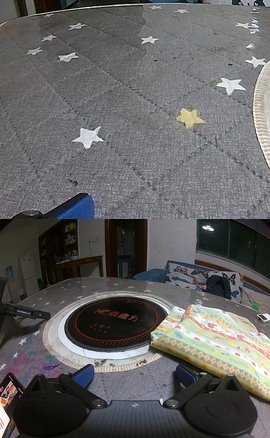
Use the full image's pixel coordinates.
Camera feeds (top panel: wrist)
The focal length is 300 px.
(1) Quick one: depth of the spot at pixel <187, 98> (inches)? Tell me briefly.
Solution: Roughly 9.0 inches from the viewpoint.
(2) How far from the camera would you say the spot at pixel <238, 55> is (inches)? Answer in a sentence.
Solution: I'd estimate 11.2 inches.
(3) How far is it from the spot at pixel <99, 103> over to the spot at pixel <238, 55> (inches)? Tell me briefly.
Solution: Roughly 5.9 inches.
(4) Quick one: depth of the spot at pixel <78, 31> (inches)? Answer in a sentence.
Solution: It's roughly 15.6 inches from the lens.
(5) If I drew a straight line from the spot at pixel <155, 187> to the spot at pixel <187, 98>, how long would it be (inches)? Tell me briefly.
Solution: 3.6 inches or so.
(6) Report the depth value at the spot at pixel <155, 187>. In inches, please. Answer in a sentence.
Solution: It's about 6.3 inches away.
